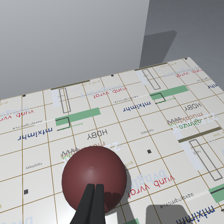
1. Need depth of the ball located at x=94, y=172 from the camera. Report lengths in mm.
approximately 144 mm
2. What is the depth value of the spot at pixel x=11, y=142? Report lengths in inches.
approximately 9.2 in
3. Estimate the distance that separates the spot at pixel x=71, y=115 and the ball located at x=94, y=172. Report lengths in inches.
approximately 5.3 in
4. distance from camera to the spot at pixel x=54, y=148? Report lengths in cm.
approximately 22.9 cm
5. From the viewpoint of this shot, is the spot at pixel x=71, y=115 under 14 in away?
yes
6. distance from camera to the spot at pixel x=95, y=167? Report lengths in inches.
approximately 5.8 in
